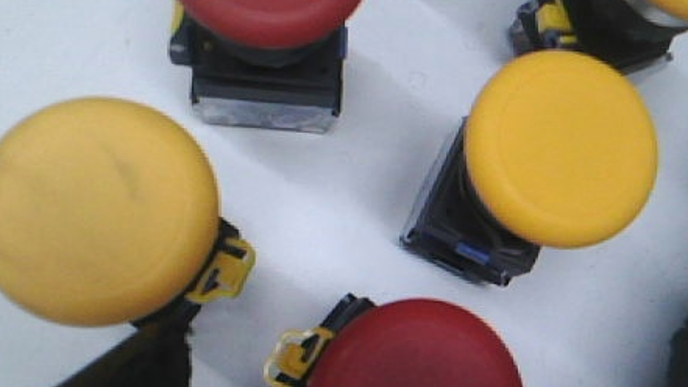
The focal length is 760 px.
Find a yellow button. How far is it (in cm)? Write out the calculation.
Position in the image: (95, 197)
Opposite edges: (94, 99), (94, 325)
Apparent span = 325 - 99 = 226 px
Real span ≈ 3.8 cm
Depth = focal length × real span / apparent span = 760 × 3.8 / 226 = 12.8 cm
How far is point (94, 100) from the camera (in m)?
0.131
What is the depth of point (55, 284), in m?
0.122
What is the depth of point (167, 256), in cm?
12.6
